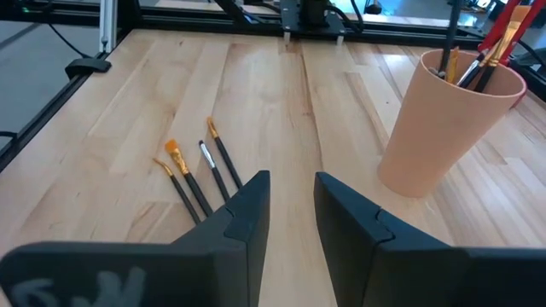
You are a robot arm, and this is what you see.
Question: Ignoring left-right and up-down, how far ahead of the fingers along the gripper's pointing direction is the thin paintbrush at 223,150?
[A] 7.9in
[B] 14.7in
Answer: [A]

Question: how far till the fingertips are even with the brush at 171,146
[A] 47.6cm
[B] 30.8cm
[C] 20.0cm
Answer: [C]

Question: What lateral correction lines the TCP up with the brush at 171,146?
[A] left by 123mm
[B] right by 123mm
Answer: [A]

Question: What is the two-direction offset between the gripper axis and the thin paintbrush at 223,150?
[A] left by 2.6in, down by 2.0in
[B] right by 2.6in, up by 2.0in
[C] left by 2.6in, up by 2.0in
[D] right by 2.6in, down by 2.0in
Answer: [A]

